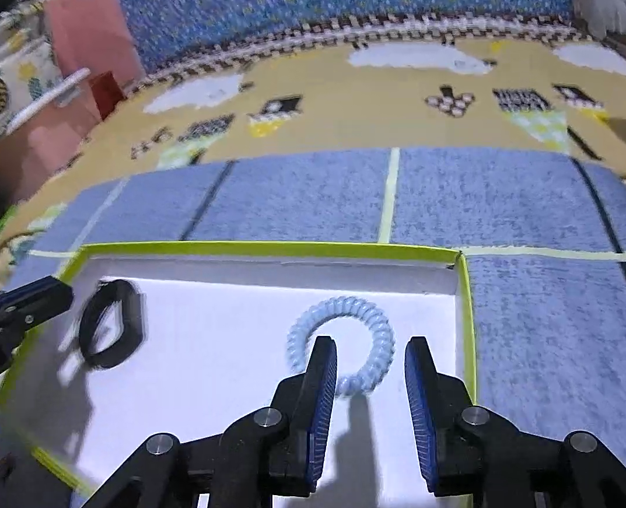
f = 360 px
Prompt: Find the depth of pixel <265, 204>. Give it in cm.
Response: 27.5

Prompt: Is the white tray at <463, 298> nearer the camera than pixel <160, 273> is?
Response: Yes.

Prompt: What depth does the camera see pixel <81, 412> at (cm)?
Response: 17.7

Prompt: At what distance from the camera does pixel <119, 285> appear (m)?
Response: 0.221

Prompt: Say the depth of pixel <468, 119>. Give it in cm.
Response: 44.8

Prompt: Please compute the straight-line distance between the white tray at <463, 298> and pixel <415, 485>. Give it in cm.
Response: 8.6

